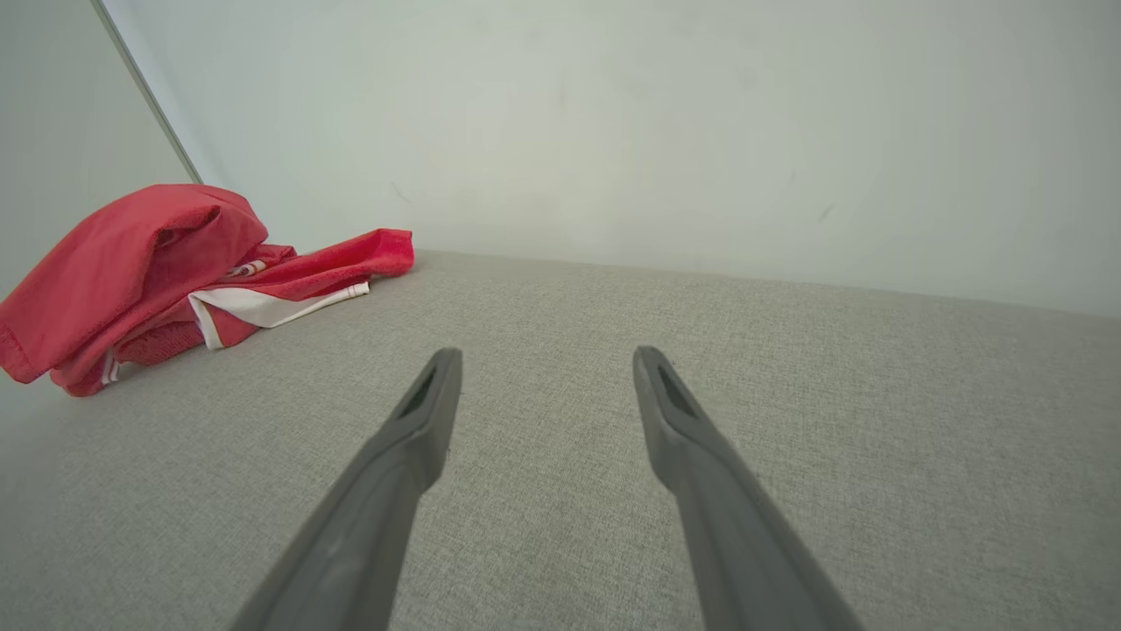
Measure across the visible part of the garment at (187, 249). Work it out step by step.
True size: about 13.1 cm
Edges: (165, 185), (221, 346)
Apparent size = sqrt((221 - 165)^2 + (346 - 185)^2) = 170 px
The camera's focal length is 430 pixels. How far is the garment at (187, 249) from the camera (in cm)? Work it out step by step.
Distance from the camera = focal length * true size / apparent size = 430 * 13.1 / 170 = 33.1 cm
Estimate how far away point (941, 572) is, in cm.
13.7
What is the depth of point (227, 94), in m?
0.72
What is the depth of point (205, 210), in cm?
29.7
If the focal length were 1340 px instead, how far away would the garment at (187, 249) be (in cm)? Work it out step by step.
Distance from the camera = focal length * true size / apparent size = 1340 * 13.1 / 170 = 103.3 cm
